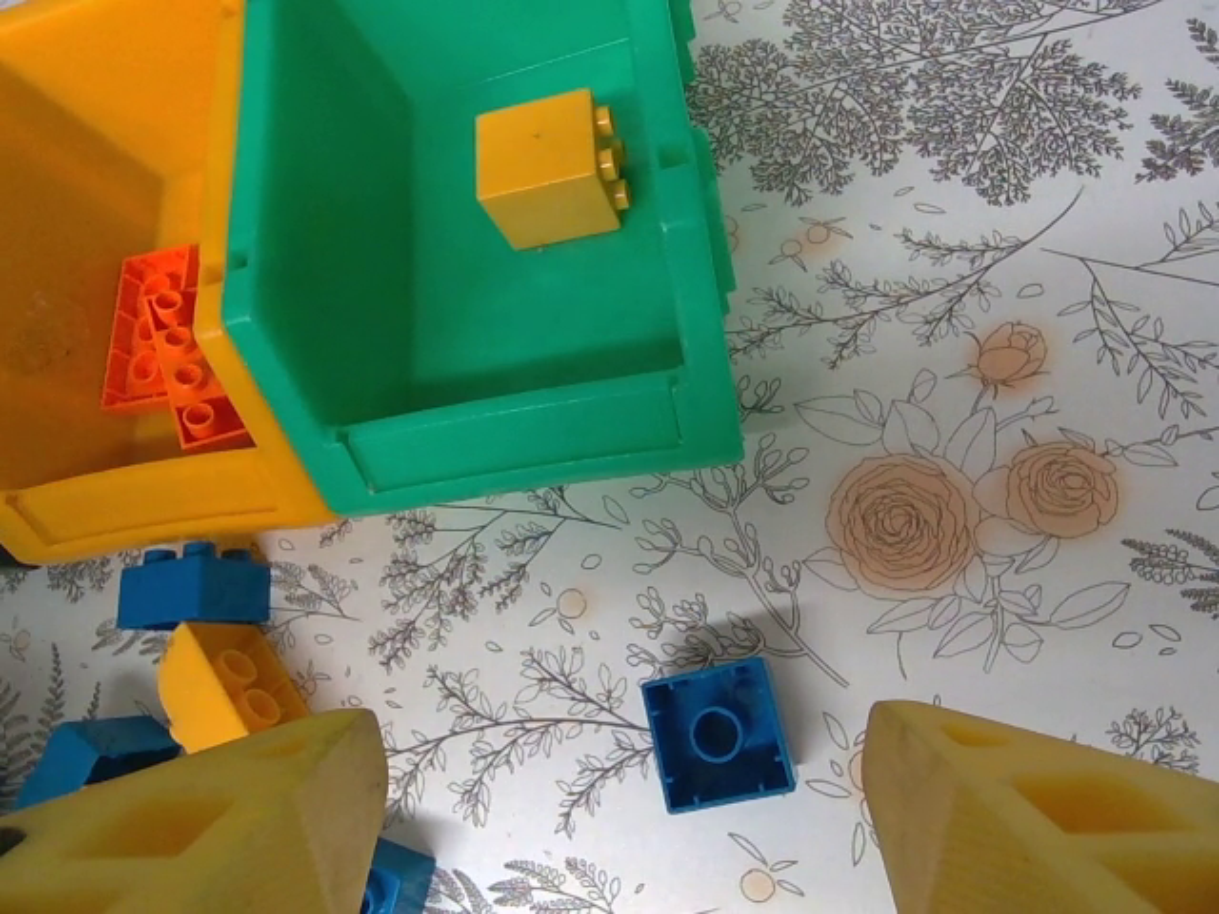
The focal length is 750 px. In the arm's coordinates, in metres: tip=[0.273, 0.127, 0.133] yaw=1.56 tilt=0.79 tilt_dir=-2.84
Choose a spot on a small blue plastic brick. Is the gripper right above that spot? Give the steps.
Small blue plastic brick: pixel (713, 718)
Going straight down, the gripper lands at: (739, 712)
Error right in the image ≈ -0.007 m
Error up in the image ≈ -0.001 m
Image right, in the arm's axes = (cos(yaw), sin(yaw)) = (cos(1.56), sin(1.56)) = (0.011, 1.000)
Image up, in the arm's axes = (-sin(yaw), cos(yaw)) = (-1.000, 0.011)
Move = error right · image right + error up · image up = -0.007 · (0.011, 1.000) + (-0.001) · (-1.000, 0.011) = (0.001, -0.007) m
New position = tip + move = (0.273, 0.127) + (0.001, -0.007) = (0.274, 0.120) m
Length of the move = √(0.001² + (-0.007)²) = 0.007 m
Lined up (within 0.02 m)? 0.007 < 0.02, so yes
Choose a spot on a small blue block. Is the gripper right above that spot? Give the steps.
Small blue block: pixel (86, 751)
Going straight down, the gripper lands at: (739, 712)
Error right in the image ≈ -0.193 m
Error up in the image ≈ -0.010 m
Image right, in the arm's axes = (cos(yaw), sin(yaw)) = (cos(1.56), sin(1.56)) = (0.011, 1.000)
Image up, in the arm's axes = (-sin(yaw), cos(yaw)) = (-1.000, 0.011)
Move = error right · image right + error up · image up = -0.193 · (0.011, 1.000) + (-0.010) · (-1.000, 0.011) = (0.008, -0.193) m
New position = tip + move = (0.273, 0.127) + (0.008, -0.193) = (0.281, -0.066) m
Length of the move = √(0.008² + (-0.193)²) = 0.193 m
Lined up (within 0.02 m)? 0.193 ≥ 0.02, so no
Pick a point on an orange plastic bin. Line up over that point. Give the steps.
Orange plastic bin: pixel (120, 90)
Going straight down, the gripper lands at: (739, 712)
Error right in the image ≈ -0.204 m
Error up in the image ≈ 0.216 m
Image right, in the arm's axes = (cos(yaw), sin(yaw)) = (cos(1.56), sin(1.56)) = (0.011, 1.000)
Image up, in the arm's axes = (-sin(yaw), cos(yaw)) = (-1.000, 0.011)
Move = error right · image right + error up · image up = -0.204 · (0.011, 1.000) + 0.216 · (-1.000, 0.011) = (-0.218, -0.202) m
New position = tip + move = (0.273, 0.127) + (-0.218, -0.202) = (0.055, -0.075) m
Length of the move = √((-0.218)² + (-0.202)²) = 0.297 m
Lined up to begin with (within 0.02 m)? 0.297 ≥ 0.02, so no
